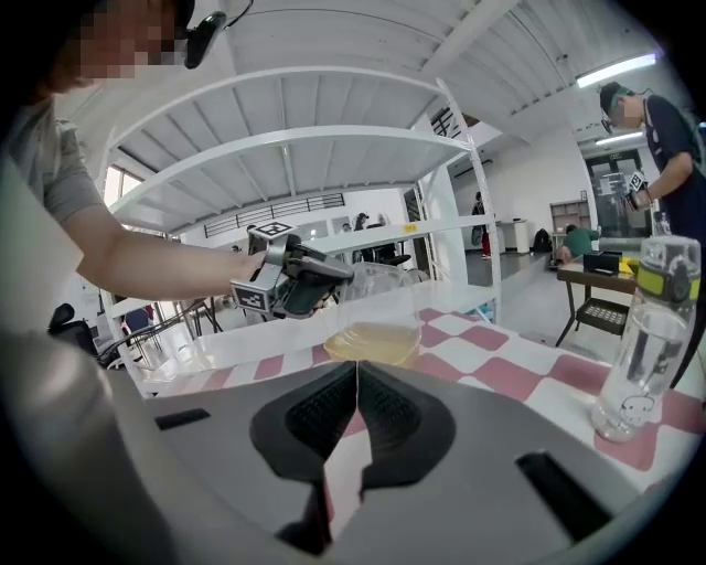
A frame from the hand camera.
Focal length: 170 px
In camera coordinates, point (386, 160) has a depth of 0.78 metres.
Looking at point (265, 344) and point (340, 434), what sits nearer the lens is point (340, 434).
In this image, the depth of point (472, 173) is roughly 3.45 metres.
